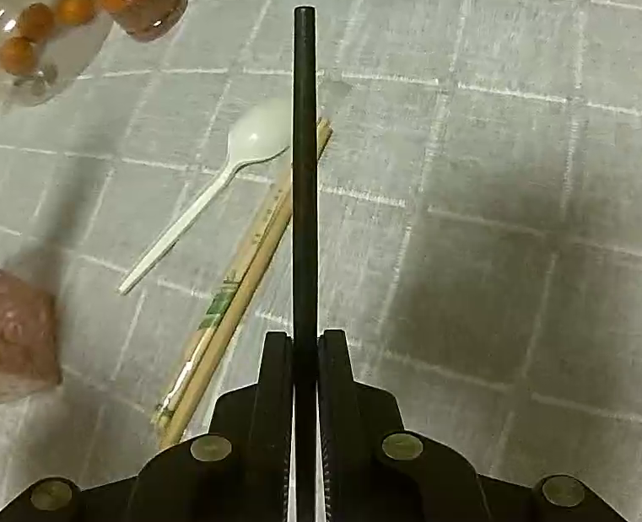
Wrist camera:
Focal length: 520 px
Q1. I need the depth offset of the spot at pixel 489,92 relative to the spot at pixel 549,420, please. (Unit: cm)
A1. The camera's distance to the spot at pixel 489,92 is greater than its distance to the spot at pixel 549,420 by 5.3cm.

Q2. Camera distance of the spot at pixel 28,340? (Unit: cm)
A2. Along the camera's viewing axis, the spot at pixel 28,340 is 28.5cm out.

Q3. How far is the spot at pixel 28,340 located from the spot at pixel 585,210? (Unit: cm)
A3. The 3D distance between the spot at pixel 28,340 and the spot at pixel 585,210 comes to 32.0cm.

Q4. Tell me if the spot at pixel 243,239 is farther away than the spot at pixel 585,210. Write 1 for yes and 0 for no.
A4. 1

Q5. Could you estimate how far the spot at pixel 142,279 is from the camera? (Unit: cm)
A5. From where the picture was taken, the spot at pixel 142,279 is about 29.7cm away.

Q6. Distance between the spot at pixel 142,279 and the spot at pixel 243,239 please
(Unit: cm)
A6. The distance from the spot at pixel 142,279 to the spot at pixel 243,239 is 7.1cm.

